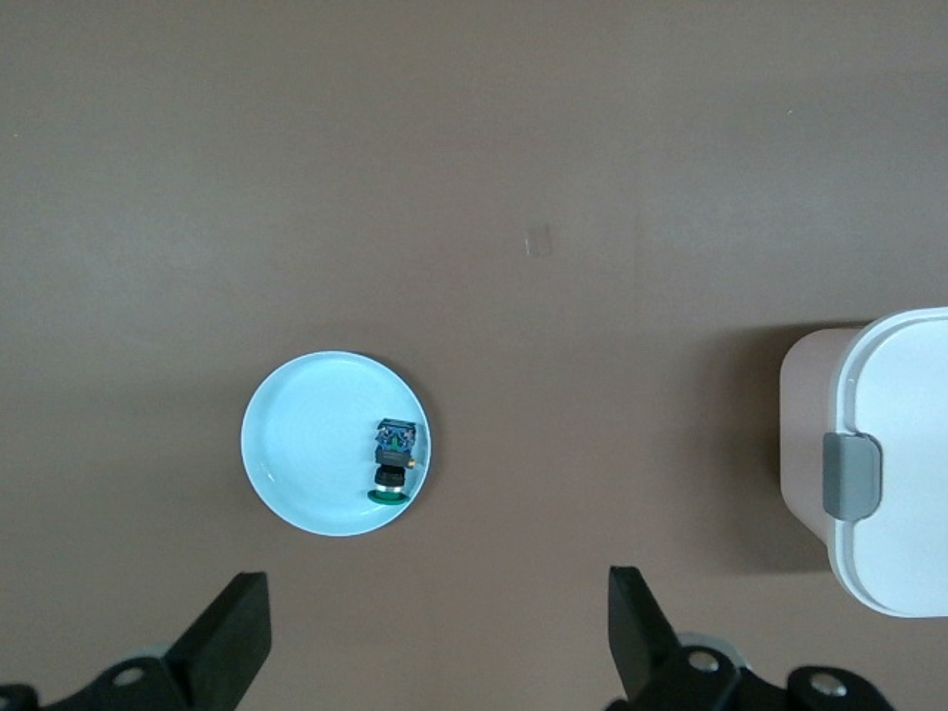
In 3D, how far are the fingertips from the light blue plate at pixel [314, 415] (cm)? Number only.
43.4
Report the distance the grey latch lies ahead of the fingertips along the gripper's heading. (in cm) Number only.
24.8
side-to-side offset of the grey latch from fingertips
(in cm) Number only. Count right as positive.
28.0
